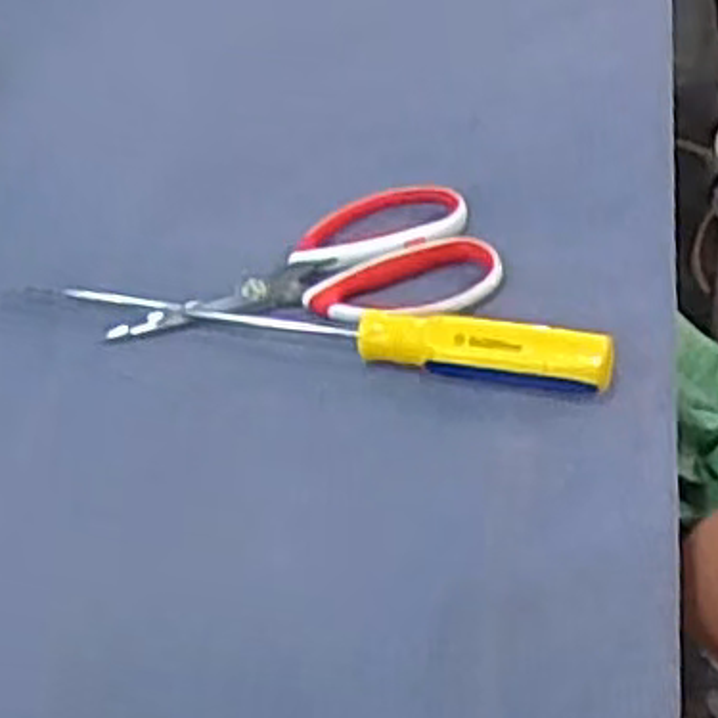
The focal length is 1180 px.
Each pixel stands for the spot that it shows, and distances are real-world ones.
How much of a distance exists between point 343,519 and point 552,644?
0.348ft

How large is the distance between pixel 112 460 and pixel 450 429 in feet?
0.499

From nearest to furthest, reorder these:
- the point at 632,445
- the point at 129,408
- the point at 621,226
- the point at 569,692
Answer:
the point at 569,692 → the point at 632,445 → the point at 129,408 → the point at 621,226

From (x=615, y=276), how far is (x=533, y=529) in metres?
0.167

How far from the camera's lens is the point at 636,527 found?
461 mm

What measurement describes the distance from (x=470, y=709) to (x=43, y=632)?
0.171m

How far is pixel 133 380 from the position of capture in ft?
1.854

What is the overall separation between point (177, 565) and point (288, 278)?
0.571 feet

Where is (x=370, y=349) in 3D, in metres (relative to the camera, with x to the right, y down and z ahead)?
(0.005, -0.004, 0.550)

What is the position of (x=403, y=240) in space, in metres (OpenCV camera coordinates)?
(0.023, -0.060, 0.606)

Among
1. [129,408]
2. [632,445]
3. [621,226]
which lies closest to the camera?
[632,445]

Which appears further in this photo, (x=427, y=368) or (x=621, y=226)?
(x=621, y=226)

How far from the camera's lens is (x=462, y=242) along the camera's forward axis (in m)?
0.597

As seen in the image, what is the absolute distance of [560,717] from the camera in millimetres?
404

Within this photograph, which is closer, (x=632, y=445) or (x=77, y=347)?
(x=632, y=445)

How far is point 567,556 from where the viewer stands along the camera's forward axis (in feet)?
1.493

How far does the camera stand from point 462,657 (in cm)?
43.1

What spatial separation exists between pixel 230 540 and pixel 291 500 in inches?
1.27

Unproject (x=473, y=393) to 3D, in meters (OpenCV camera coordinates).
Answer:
(0.051, 0.016, 0.528)

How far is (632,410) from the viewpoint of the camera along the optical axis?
0.512 metres

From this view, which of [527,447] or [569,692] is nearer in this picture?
[569,692]

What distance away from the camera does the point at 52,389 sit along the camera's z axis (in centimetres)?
55.7

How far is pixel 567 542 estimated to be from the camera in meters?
0.461
